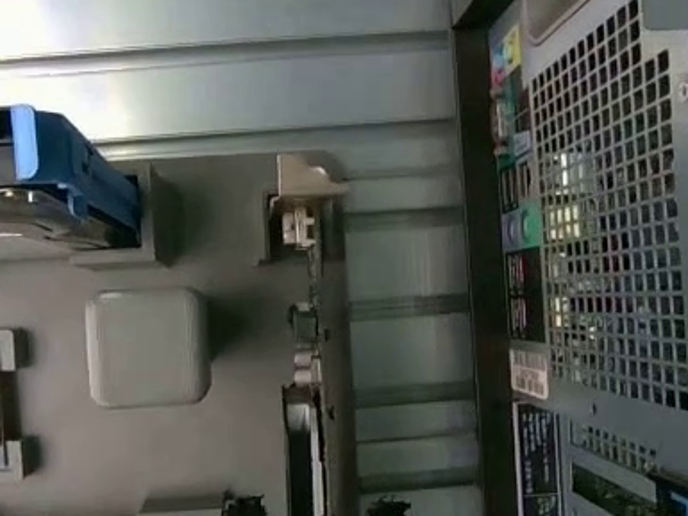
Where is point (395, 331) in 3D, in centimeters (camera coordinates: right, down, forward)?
(2.3, 3.4, 32.0)

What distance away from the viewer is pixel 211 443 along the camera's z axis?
30.1cm

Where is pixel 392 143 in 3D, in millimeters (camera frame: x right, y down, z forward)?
(21, -50, 324)

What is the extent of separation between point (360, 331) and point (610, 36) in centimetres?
15.6

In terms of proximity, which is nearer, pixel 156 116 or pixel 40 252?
pixel 40 252

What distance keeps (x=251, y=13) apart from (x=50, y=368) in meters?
0.181

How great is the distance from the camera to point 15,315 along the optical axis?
0.965ft

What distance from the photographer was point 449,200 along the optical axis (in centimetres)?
32.5

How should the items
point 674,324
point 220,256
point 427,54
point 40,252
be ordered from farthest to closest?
point 427,54, point 220,256, point 40,252, point 674,324

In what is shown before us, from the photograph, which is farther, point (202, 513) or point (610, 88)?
point (202, 513)

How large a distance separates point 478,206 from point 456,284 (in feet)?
0.122

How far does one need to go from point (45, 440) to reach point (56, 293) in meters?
0.065

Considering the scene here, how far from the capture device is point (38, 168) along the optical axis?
14.8cm

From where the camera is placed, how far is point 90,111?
0.311m

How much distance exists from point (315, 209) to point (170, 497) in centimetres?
15.2

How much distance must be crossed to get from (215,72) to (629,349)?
207 millimetres

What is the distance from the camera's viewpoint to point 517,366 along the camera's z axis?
0.300 meters

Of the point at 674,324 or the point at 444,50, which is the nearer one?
the point at 674,324

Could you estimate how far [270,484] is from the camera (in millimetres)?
303

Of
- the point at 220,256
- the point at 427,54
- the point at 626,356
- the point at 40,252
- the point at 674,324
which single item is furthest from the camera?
the point at 427,54

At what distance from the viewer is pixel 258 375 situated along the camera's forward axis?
0.305 m

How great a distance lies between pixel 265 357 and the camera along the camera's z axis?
30.6 cm

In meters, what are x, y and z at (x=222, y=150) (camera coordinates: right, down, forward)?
(-0.055, -0.047, 0.316)
